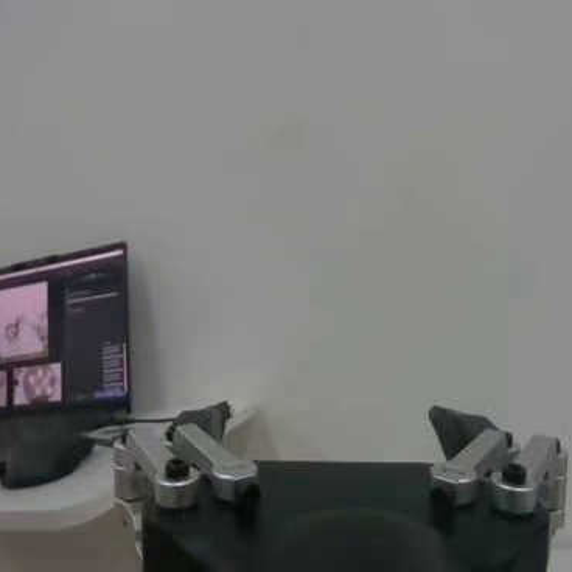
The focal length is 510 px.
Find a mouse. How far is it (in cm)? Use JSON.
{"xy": [45, 457], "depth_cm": 46.2}
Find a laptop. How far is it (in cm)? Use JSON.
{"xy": [41, 310], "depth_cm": 77.4}
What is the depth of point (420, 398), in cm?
63.6
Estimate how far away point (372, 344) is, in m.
0.657
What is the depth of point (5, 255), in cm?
83.7
